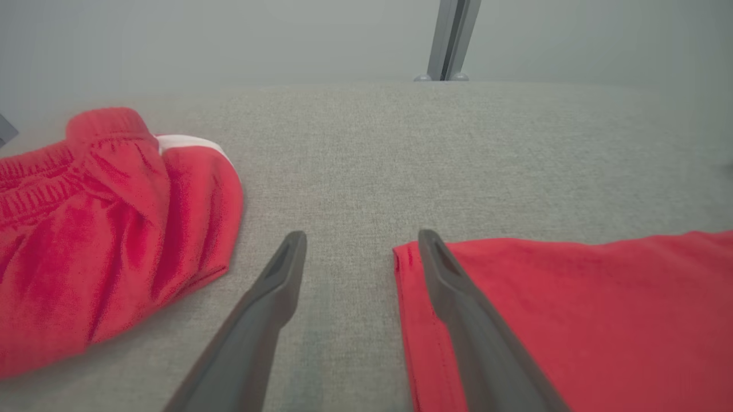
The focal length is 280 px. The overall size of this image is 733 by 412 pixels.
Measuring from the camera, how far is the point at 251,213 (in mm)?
161

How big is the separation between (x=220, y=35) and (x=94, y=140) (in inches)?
17.62

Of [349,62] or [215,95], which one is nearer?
[215,95]

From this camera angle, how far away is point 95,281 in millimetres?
108

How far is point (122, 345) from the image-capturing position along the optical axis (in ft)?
0.39

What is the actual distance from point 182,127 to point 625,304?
29.8 centimetres

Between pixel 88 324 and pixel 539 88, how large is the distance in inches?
14.94

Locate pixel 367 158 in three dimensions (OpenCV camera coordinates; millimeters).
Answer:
(1, -28, 195)

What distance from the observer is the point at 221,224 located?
5.63 inches

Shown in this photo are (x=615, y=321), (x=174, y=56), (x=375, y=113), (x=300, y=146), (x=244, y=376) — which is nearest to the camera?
(x=244, y=376)

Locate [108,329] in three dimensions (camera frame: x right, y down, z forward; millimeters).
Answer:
(-97, 50, 104)

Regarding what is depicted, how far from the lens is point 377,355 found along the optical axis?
4.57 inches

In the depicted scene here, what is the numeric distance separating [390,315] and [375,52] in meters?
0.50

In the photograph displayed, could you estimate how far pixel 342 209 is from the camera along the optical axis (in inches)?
6.47

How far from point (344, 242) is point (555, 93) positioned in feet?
0.90

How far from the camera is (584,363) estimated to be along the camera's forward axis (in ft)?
0.36

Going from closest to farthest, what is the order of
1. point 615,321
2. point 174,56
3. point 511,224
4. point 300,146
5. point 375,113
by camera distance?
point 615,321 < point 511,224 < point 300,146 < point 375,113 < point 174,56

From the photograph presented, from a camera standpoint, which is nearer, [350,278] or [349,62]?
[350,278]

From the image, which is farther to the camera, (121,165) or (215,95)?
(215,95)

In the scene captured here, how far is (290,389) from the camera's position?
0.11 metres

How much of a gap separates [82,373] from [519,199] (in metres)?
0.23

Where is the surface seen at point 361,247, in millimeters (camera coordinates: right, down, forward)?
(-2, 25, 147)

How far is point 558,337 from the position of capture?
0.376 ft
